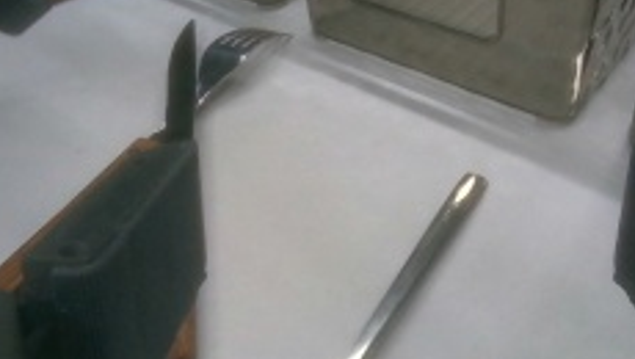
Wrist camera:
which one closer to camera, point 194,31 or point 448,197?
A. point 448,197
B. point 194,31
A

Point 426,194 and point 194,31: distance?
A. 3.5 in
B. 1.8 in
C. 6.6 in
C

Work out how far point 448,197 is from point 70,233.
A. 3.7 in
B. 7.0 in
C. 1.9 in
B

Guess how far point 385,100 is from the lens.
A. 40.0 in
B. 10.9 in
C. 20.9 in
B

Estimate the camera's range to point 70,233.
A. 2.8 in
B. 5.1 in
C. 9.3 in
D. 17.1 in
A

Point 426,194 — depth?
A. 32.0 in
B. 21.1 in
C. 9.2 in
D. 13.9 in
C

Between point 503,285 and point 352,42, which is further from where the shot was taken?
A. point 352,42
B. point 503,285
A

